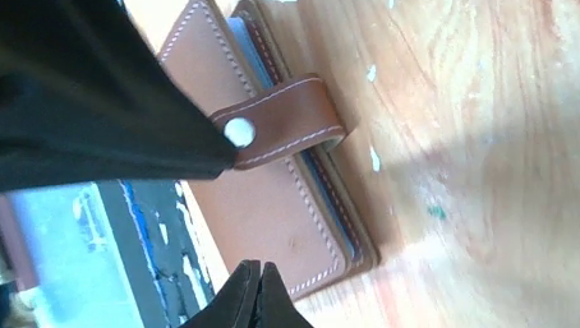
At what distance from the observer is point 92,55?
0.425 feet

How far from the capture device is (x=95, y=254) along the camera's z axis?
1.394 feet

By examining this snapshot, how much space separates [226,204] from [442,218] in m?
0.084

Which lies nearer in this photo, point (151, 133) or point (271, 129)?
point (151, 133)

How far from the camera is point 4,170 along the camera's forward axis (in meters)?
0.110

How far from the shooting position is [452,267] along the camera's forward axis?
0.506ft

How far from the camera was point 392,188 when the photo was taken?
166 millimetres

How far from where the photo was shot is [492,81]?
132mm

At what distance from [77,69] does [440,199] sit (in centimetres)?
9.9

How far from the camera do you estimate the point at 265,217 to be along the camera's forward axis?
188 millimetres

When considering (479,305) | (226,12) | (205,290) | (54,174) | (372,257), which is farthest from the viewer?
(205,290)

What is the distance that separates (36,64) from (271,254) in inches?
4.31

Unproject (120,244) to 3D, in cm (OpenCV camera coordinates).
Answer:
(-11.5, 5.5, 36.8)

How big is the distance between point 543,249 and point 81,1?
13.0cm

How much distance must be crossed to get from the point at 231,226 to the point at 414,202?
7.5cm

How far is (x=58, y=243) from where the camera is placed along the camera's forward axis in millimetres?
514

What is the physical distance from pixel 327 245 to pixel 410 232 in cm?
2.5

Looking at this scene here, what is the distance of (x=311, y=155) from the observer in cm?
17.6

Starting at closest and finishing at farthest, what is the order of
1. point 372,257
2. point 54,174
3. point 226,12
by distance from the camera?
point 54,174 < point 372,257 < point 226,12

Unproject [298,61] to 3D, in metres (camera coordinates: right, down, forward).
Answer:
(0.003, -0.034, 0.185)

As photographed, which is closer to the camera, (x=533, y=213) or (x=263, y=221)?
(x=533, y=213)

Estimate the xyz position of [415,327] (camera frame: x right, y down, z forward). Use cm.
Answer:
(4.0, 5.2, 17.1)
